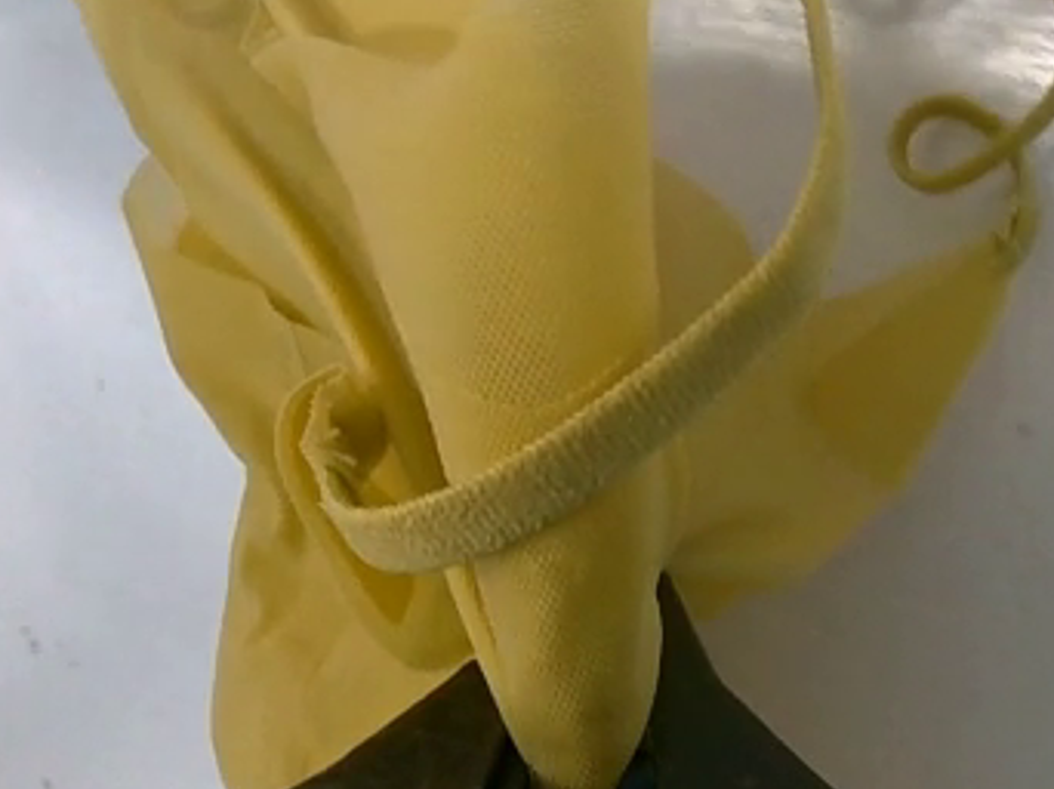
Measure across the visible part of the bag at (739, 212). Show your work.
Real span ~ 12.6 cm
Edges: (185, 379), (1052, 118)
Apparent span = sqrt((1052 - 185)**2 + (379 - 118)**2) = 905 px
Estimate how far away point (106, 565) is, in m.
0.299
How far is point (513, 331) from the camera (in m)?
0.084
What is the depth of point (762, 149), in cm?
17.8
